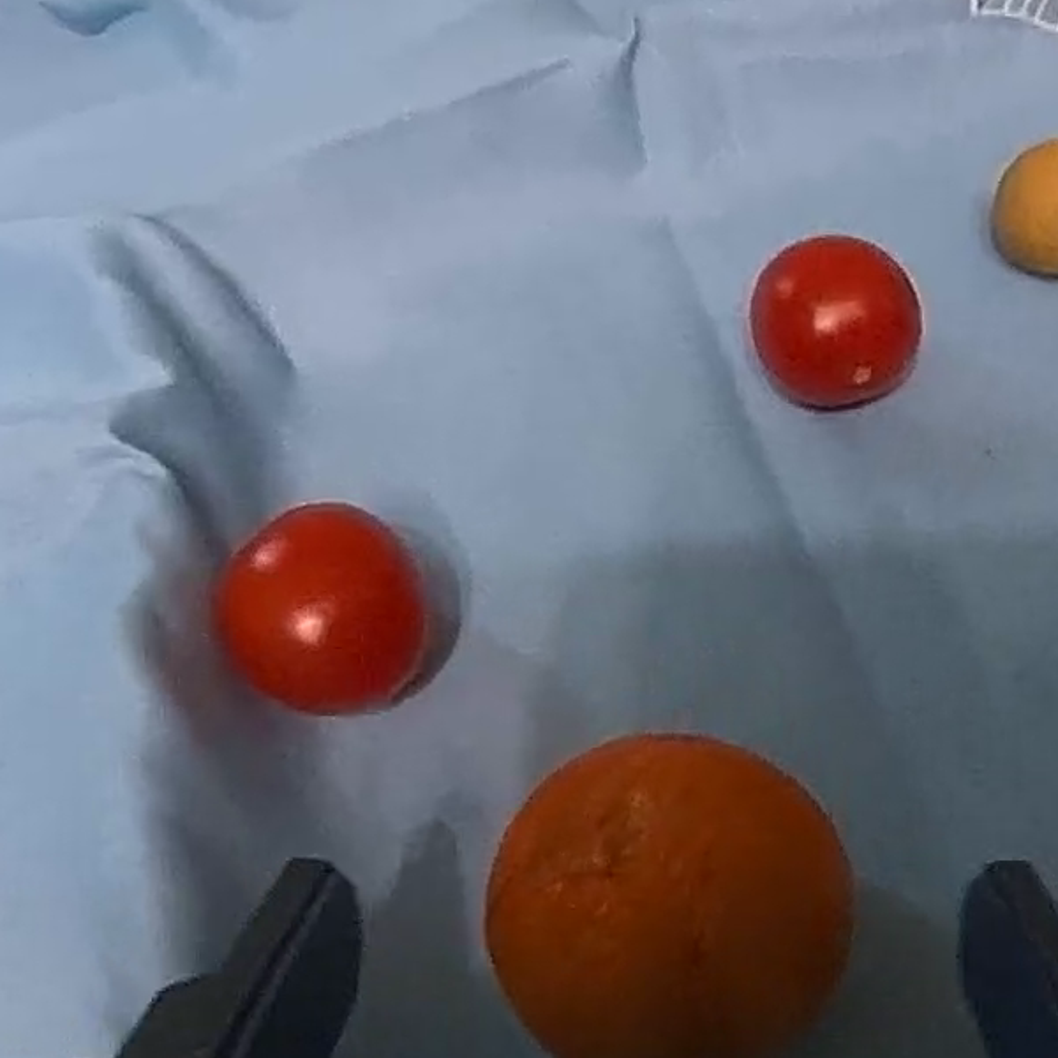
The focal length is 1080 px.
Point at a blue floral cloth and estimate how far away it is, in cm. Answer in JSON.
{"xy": [496, 34], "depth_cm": 21.1}
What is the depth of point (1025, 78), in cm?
21.7
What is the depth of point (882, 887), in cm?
13.7
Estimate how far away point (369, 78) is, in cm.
21.2
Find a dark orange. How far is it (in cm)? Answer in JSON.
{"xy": [669, 937], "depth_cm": 10.5}
